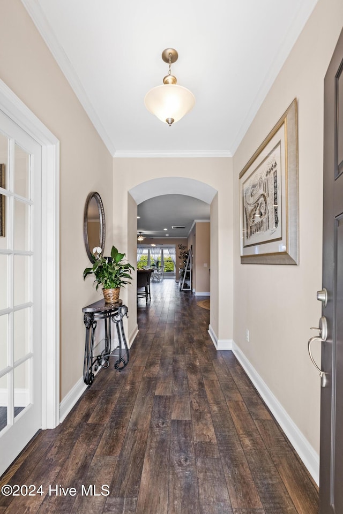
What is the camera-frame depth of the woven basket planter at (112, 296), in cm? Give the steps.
Edge pixels: (111, 288), (111, 305)
True size across the line of sight ≈ 17.4 cm
Apparent size = 305 - 288 = 17 px
Focal length ≈ 240 px
Depth = focal length · true size / apparent size = 240 · 17.4 / 17 = 245.6 cm
